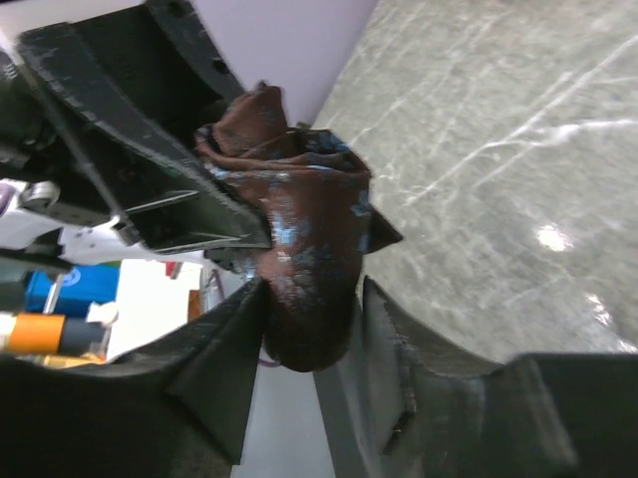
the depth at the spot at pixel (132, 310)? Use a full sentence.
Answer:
Along the camera's viewing axis, the spot at pixel (132, 310) is 80.3in out.
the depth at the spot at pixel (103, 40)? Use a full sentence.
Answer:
Along the camera's viewing axis, the spot at pixel (103, 40) is 6.6in out.
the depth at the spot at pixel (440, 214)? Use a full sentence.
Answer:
Along the camera's viewing axis, the spot at pixel (440, 214) is 14.5in out.
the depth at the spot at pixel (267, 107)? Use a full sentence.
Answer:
Along the camera's viewing axis, the spot at pixel (267, 107) is 5.0in out.
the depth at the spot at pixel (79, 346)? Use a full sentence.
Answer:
Along the camera's viewing axis, the spot at pixel (79, 346) is 88.3in out.
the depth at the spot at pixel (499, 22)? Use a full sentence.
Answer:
Along the camera's viewing axis, the spot at pixel (499, 22) is 13.8in out.
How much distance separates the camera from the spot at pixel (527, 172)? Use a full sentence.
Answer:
The distance between the lens and the spot at pixel (527, 172) is 11.7in.
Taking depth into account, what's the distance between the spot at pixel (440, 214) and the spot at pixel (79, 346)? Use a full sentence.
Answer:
The distance separating the spot at pixel (440, 214) and the spot at pixel (79, 346) is roughly 98.8in.
